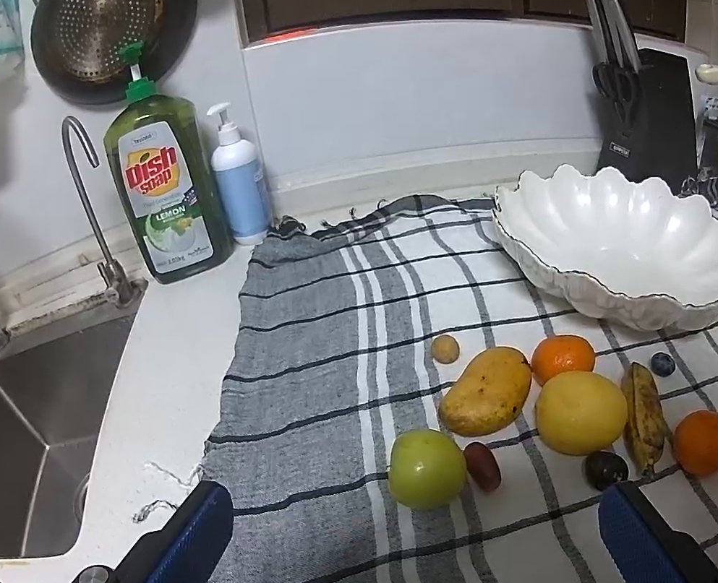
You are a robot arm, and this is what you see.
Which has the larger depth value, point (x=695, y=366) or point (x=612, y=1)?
point (x=612, y=1)
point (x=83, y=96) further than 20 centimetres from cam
yes
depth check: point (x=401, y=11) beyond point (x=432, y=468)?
yes
